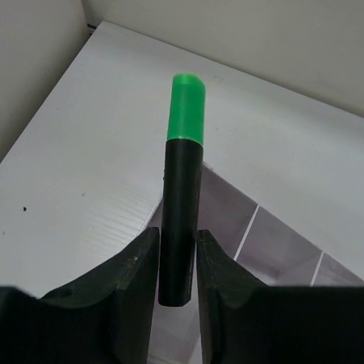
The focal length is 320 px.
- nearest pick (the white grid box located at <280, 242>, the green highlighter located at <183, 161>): green highlighter
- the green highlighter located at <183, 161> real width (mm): 16
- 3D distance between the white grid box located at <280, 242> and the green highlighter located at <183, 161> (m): 0.11
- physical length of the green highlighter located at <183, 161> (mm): 105
